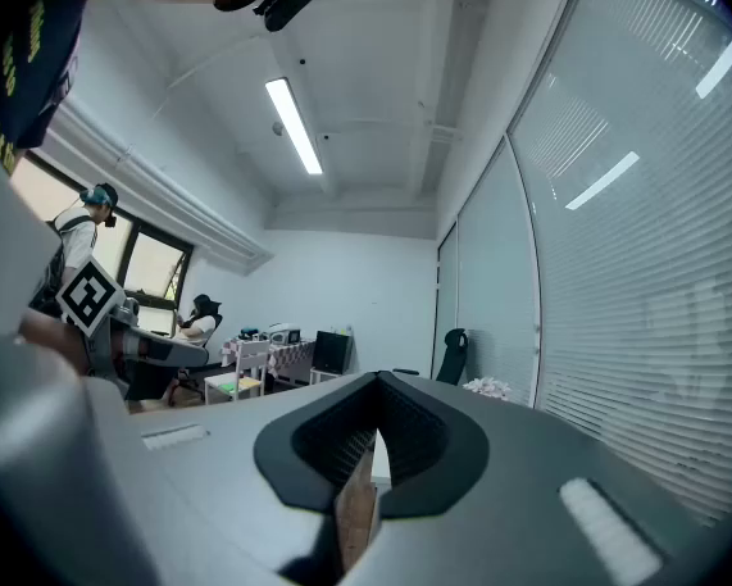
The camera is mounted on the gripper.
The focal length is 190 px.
distance camera pixel x=227, y=337

2.99 m

how far away is pixel x=349, y=290 from the camera in this shot

2.98 m

If I'm looking through this camera, how far away is pixel x=539, y=248?

0.67 m

Estimate the true distance between pixel x=327, y=318 and pixel x=359, y=225.

1.67 m

How far off is pixel x=467, y=284 from whoever took this picture?

1.57 m

If I drew a straight line from pixel x=349, y=290 to pixel x=404, y=313, how long would it be?

0.91 m

i need the depth for pixel x=327, y=318

2.95 m

Estimate the distance between the camera and pixel x=404, y=313.

2.81 m

